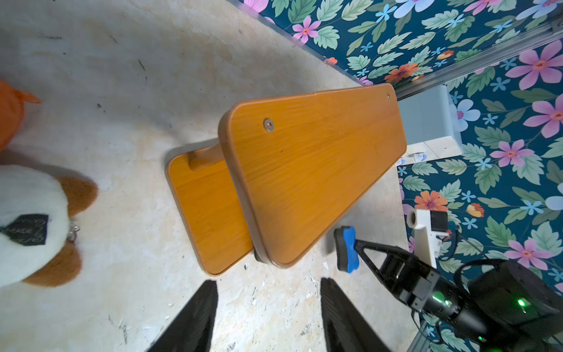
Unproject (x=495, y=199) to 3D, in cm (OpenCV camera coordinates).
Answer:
(63.2, 6.0, 55.5)

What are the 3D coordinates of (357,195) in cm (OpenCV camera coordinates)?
(7.9, 1.6, 18.3)

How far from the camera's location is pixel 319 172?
14.8 centimetres

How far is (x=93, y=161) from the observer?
0.580 feet

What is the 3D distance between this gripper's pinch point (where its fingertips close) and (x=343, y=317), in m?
0.036

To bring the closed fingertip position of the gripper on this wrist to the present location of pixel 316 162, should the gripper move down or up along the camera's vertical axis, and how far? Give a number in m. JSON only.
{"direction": "up", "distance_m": 0.061}

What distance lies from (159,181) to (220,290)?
138mm

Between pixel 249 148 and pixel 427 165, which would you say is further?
pixel 427 165

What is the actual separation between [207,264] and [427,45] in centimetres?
68.4

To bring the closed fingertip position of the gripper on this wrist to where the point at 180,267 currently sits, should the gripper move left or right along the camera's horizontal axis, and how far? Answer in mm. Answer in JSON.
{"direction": "left", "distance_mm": 99}

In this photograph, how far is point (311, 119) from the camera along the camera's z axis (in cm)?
15.0

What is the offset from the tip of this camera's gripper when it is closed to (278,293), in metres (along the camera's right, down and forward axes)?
(0.009, 0.111, 0.195)

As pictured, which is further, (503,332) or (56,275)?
(503,332)

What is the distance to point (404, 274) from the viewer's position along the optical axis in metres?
0.289

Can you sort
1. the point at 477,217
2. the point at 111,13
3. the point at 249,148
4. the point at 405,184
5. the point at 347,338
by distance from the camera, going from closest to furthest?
the point at 347,338 < the point at 249,148 < the point at 111,13 < the point at 477,217 < the point at 405,184

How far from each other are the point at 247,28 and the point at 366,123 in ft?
0.804

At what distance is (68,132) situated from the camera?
0.169 metres

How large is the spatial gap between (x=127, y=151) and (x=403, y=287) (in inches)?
15.07

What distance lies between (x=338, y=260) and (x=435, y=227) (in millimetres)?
153

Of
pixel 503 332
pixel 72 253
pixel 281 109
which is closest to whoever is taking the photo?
pixel 281 109

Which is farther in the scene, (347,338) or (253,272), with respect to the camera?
(253,272)

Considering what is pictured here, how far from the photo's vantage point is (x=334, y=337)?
79mm

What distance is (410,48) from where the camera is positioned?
0.508 metres

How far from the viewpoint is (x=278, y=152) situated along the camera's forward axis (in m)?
0.124

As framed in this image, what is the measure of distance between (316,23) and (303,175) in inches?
15.82

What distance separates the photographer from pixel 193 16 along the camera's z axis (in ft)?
0.848

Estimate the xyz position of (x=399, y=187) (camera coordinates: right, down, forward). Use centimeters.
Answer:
(47.2, 3.7, 72.6)
